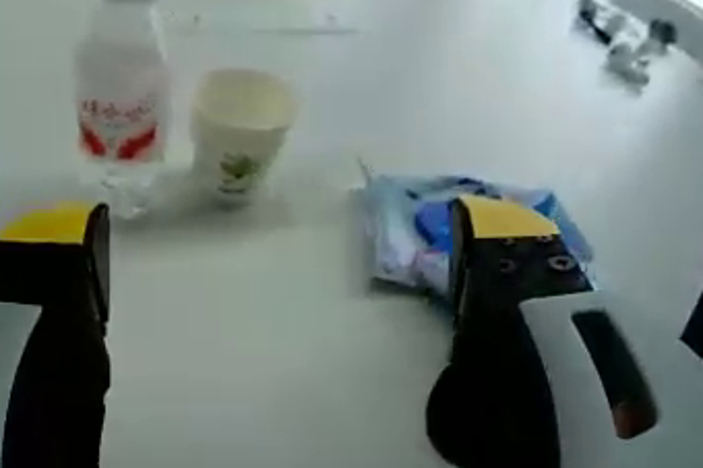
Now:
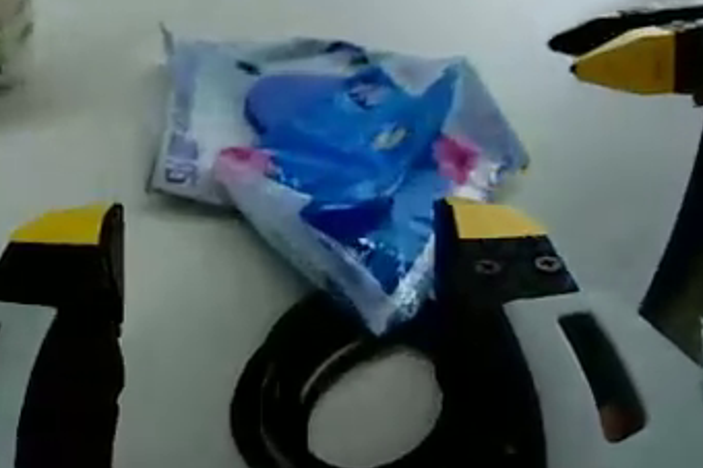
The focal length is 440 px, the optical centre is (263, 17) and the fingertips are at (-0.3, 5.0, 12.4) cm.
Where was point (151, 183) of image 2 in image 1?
[370, 273]
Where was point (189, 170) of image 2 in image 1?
[396, 264]
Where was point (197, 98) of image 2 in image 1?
[389, 216]
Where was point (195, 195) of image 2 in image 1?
[399, 281]
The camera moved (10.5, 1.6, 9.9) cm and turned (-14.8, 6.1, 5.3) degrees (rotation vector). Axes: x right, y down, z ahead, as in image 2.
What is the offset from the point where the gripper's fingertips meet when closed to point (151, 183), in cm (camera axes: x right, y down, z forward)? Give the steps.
Same point in image 1: (370, 273)
Lens distortion: too large to triangulate
Depth by eye ≈ 18.3 cm
Right of the camera ≈ -5.0 cm
Down from the camera ≈ 7.4 cm
Offset = (right, down, depth) − fingertips = (-5.0, 7.4, 18.3) − (-0.3, 5.0, 12.4) = (-4.7, 2.4, 5.9) cm
Would the fingertips close on that exact spot? no
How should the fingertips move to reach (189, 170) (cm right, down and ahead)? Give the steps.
Same point in image 1: (396, 264)
Lens distortion: too large to triangulate
Depth by eye ≈ 19.1 cm
Right of the camera ≈ -3.4 cm
Down from the camera ≈ 7.0 cm
Offset = (right, down, depth) − fingertips = (-3.4, 7.0, 19.1) − (-0.3, 5.0, 12.4) = (-3.1, 2.0, 6.7) cm
Would the fingertips close on that exact spot? no
